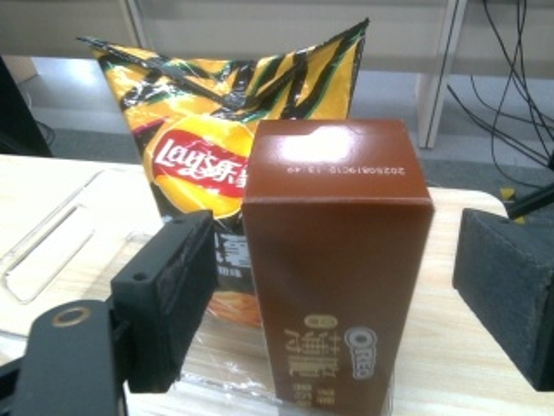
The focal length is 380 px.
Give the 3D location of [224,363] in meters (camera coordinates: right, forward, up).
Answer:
(-0.038, 0.273, -0.111)

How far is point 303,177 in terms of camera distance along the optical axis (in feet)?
0.353

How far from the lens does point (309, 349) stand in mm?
146

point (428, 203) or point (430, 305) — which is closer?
point (428, 203)

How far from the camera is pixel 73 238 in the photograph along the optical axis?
1.265 feet

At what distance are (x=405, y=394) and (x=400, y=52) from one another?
1.340m

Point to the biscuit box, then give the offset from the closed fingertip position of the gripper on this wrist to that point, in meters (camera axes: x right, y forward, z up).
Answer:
(338,260), offset (0.002, 0.001, -0.009)

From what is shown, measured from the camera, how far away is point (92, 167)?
47.7 centimetres

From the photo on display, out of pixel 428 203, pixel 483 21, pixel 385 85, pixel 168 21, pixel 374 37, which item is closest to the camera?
pixel 428 203

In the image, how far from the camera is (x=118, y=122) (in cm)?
189.4

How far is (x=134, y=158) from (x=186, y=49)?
504 mm

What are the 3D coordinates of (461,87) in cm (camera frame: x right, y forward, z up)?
(95.1, 187.7, 62.1)

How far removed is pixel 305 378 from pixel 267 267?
0.073m

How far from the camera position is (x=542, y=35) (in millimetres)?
1153

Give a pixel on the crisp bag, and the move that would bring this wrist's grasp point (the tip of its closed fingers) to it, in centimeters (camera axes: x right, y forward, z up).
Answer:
[196,130], offset (-5.8, 8.6, 4.6)

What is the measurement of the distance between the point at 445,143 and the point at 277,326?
1.642 meters

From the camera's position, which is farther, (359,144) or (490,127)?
(490,127)

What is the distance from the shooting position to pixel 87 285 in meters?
0.338

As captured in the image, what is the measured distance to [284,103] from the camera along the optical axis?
0.194 meters
